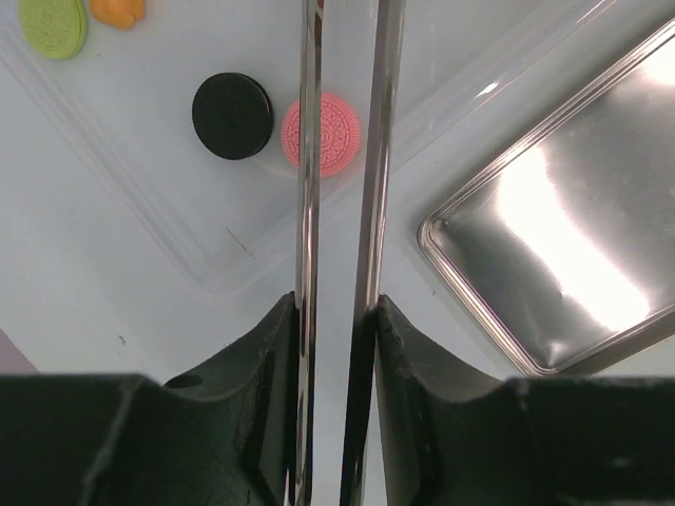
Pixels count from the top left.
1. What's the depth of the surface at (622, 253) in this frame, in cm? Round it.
about 20 cm
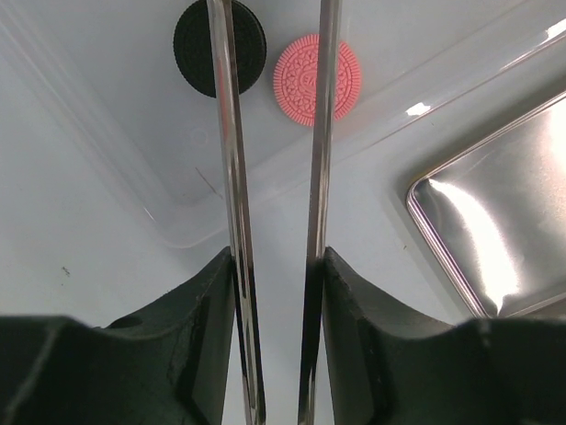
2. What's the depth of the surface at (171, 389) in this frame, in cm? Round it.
about 6 cm
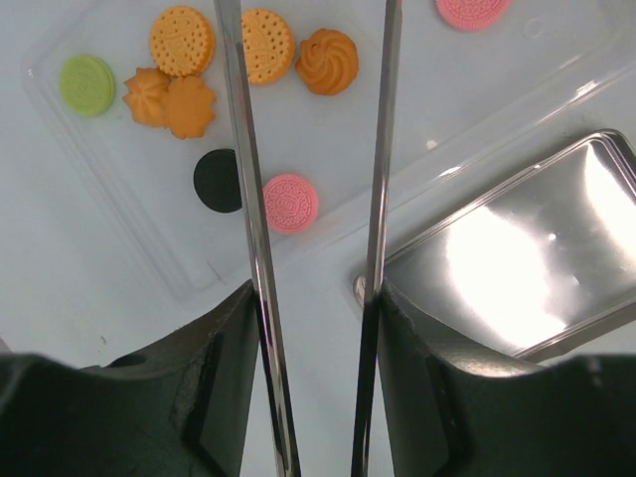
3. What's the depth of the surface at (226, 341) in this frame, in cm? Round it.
about 9 cm
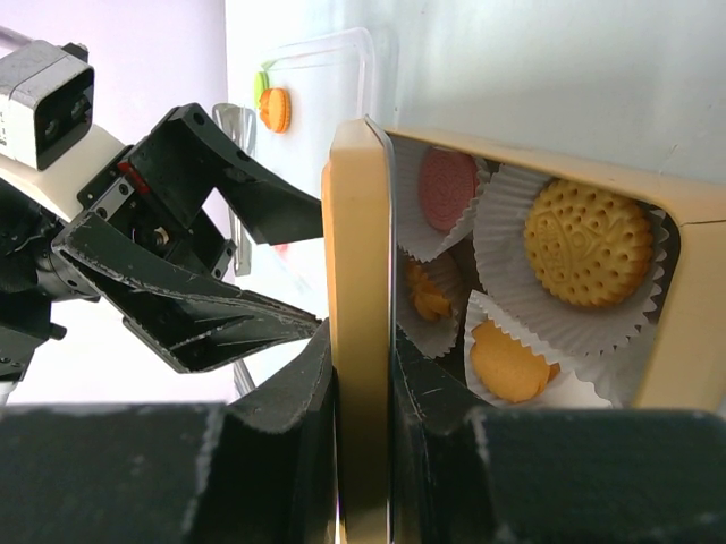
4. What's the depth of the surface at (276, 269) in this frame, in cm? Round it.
about 59 cm
